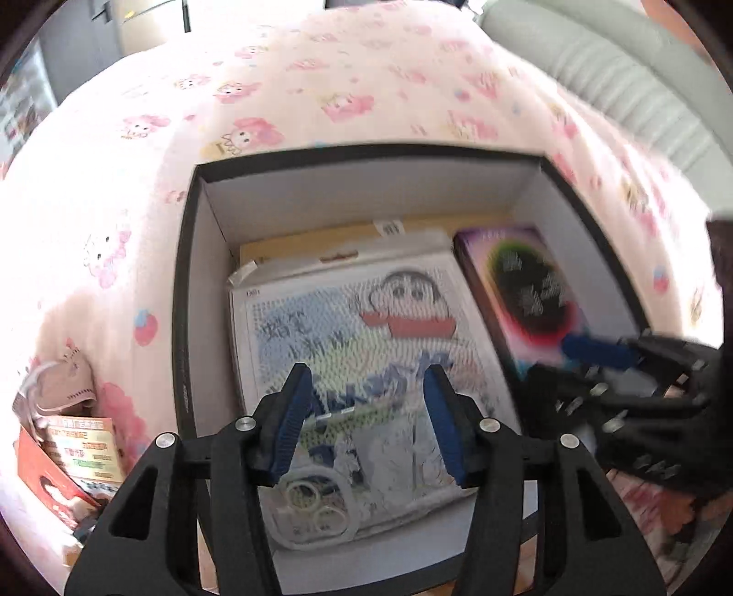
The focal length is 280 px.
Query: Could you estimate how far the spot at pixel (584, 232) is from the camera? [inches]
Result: Approximately 7.3 inches.
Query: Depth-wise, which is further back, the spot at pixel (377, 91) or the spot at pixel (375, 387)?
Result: That would be the spot at pixel (377, 91).
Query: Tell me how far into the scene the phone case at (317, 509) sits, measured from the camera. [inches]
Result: Roughly 5.3 inches from the viewpoint.
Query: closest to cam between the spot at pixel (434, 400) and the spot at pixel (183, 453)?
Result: It's the spot at pixel (183, 453).
